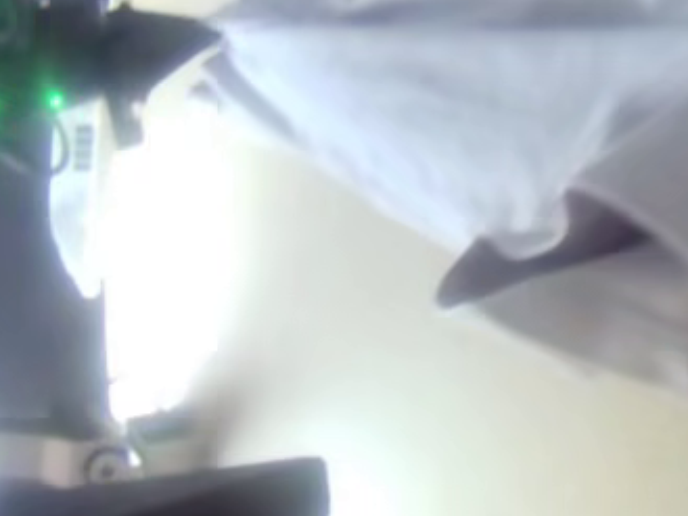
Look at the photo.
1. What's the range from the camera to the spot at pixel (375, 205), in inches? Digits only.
16
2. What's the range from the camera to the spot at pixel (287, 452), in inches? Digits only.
20
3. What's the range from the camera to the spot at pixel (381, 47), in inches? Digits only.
14
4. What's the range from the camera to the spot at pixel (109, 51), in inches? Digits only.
19
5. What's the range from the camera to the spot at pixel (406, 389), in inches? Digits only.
16
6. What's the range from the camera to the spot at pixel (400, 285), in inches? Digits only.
15
